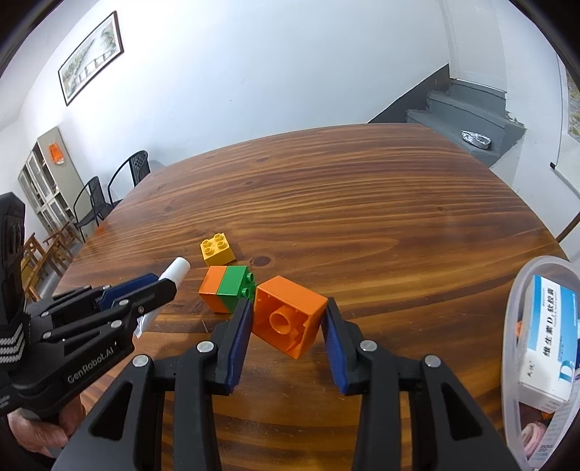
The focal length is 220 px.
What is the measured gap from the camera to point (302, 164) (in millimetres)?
404

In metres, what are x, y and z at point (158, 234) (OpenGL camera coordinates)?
(-0.215, 0.021, -0.331)

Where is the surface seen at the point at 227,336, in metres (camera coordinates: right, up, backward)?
(-0.024, -0.037, -0.085)

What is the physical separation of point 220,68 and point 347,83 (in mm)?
1023

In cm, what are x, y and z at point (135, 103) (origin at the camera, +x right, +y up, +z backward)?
(-147.2, 140.3, -145.3)

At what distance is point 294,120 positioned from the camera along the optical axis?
1.610 m

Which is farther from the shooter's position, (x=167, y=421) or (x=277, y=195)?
(x=277, y=195)

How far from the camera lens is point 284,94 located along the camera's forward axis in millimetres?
1456

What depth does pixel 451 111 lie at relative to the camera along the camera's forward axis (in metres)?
1.022

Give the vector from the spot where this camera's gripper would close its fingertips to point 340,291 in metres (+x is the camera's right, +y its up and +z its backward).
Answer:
(0.047, -0.002, -0.059)

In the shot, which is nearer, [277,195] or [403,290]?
[403,290]

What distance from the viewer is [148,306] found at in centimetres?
12.9

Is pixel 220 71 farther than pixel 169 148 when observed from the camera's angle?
No

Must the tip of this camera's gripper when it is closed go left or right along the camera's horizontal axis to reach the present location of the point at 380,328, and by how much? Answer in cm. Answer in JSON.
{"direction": "right", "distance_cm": 7.2}

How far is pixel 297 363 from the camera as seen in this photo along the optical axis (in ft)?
0.489

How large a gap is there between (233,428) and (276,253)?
0.175m

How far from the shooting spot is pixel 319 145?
46.7cm

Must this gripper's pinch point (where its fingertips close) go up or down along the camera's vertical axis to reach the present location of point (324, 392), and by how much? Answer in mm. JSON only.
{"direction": "down", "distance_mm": 64}

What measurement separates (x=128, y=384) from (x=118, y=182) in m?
2.898

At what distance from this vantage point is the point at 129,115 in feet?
5.004

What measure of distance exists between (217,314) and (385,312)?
149mm

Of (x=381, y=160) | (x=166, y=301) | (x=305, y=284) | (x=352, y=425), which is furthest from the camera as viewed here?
(x=381, y=160)

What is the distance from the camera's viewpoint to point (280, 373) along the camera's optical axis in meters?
0.145

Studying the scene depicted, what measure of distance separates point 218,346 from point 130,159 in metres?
2.452

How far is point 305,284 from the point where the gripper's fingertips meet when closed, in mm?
74

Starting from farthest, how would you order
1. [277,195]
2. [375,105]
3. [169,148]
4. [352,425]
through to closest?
[169,148], [375,105], [277,195], [352,425]

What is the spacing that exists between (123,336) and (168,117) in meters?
2.196
